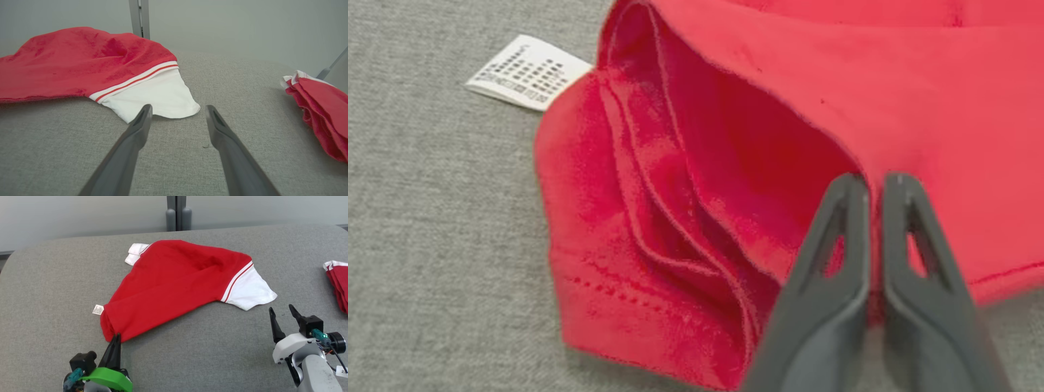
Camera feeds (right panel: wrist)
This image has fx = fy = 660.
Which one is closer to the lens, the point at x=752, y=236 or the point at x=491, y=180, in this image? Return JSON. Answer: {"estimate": "point at x=752, y=236"}
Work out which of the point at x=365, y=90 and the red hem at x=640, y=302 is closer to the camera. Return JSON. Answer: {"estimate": "red hem at x=640, y=302"}
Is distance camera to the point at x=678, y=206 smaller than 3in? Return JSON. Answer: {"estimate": false}
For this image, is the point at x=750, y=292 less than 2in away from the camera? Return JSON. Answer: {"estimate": false}
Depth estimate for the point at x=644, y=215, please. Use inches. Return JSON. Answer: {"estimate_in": 6.4}
